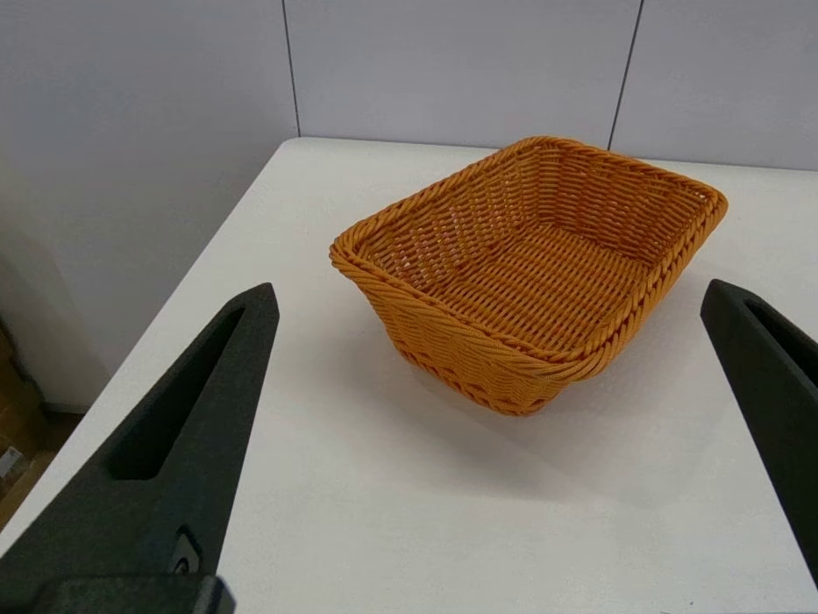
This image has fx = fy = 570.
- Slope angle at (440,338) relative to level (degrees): 72
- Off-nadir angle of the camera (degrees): 51
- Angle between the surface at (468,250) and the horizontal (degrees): 74
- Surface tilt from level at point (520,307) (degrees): 0
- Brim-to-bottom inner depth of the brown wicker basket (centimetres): 8.1
